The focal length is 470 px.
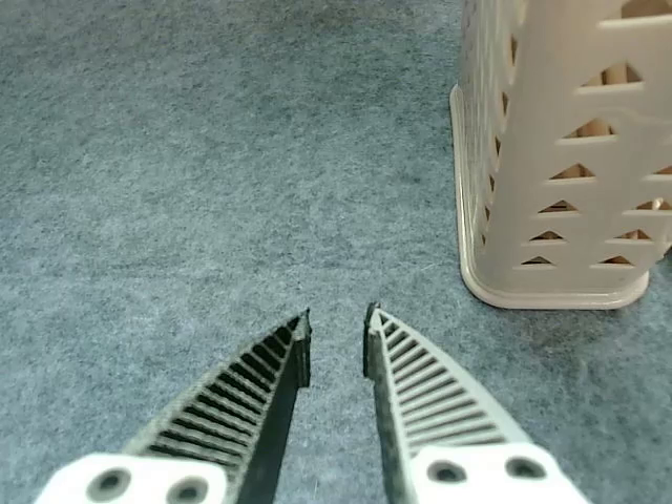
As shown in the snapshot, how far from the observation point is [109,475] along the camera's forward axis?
0.073 meters

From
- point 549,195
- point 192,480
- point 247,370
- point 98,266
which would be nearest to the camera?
point 192,480

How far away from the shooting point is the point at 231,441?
0.086 metres

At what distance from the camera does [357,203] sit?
0.769 ft

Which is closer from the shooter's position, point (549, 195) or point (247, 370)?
point (247, 370)

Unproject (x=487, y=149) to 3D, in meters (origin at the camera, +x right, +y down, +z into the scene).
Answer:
(0.048, -0.032, 0.149)

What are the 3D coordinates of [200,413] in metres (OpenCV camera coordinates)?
(-0.026, 0.031, 0.092)

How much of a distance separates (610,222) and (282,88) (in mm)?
207

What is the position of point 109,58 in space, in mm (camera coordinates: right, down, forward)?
(-161, -138, 339)

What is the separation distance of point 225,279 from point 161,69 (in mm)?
181

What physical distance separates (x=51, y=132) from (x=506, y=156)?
0.288 m

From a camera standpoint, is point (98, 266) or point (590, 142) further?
point (98, 266)

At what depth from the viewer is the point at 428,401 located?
8.8 centimetres

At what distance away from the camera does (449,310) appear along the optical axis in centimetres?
19.6

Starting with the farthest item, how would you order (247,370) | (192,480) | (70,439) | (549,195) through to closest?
(70,439) → (549,195) → (247,370) → (192,480)

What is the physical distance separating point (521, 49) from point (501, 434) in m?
0.082

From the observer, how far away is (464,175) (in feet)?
0.732

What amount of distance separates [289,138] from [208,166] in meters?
0.048

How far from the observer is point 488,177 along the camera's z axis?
154 mm

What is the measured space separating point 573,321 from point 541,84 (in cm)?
11.1

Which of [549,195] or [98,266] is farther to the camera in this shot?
[98,266]

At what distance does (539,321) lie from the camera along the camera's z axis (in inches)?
7.41

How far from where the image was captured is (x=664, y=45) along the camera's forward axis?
0.317 feet
